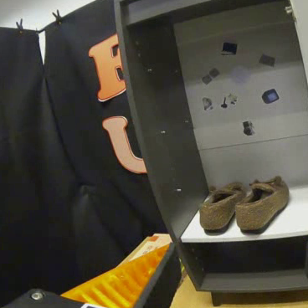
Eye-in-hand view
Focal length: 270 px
* **camera-to-white shelf at <298, 219> distance:** 51.5 centimetres
* **farther one between the spot at <55, 284> and the shoe cabinet at <157, 98>:** the spot at <55, 284>
* **Euclidean distance the shoe cabinet at <157, 98> to the white shelf at <298, 219>:** 44.7 centimetres
* **measured depth of the spot at <154, 213>:** 119.1 centimetres
* **straight-line distance the spot at <181, 188> to the spot at <154, 213>:** 56.9 centimetres
* **direct distance the spot at <52, 199>–the spot at <214, 153>:** 83.6 centimetres
* **true distance the spot at <135, 200> to the spot at <94, 173>:** 24.7 centimetres
